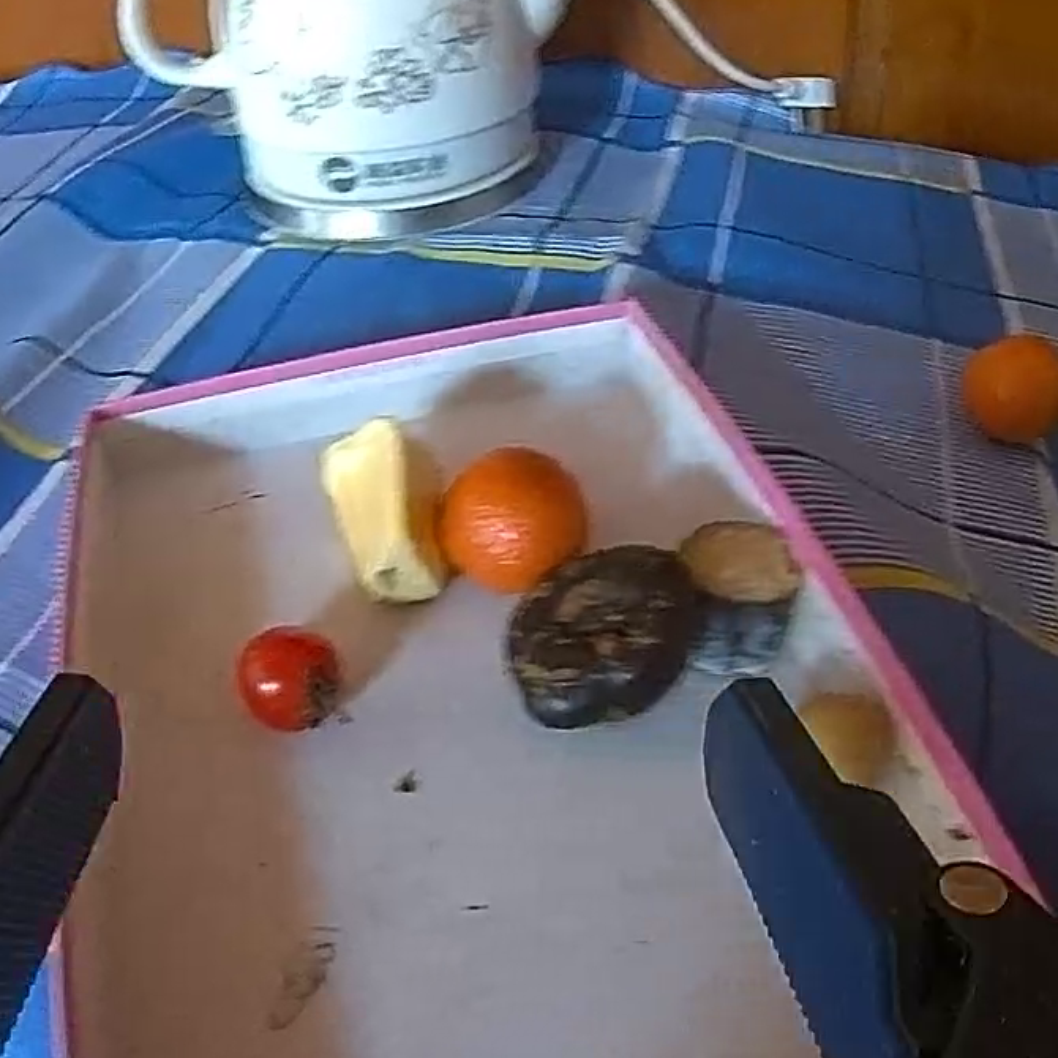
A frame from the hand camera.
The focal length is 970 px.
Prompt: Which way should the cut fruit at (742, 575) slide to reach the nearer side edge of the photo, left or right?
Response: right

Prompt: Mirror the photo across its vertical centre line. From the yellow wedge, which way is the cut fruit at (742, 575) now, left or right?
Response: left

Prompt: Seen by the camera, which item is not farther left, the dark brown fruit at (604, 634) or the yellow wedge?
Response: the dark brown fruit

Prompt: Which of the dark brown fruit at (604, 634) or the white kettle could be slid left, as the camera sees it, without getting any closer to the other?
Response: the white kettle

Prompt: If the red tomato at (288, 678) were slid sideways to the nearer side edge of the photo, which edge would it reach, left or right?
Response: left

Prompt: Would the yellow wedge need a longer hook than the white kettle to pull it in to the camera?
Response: no

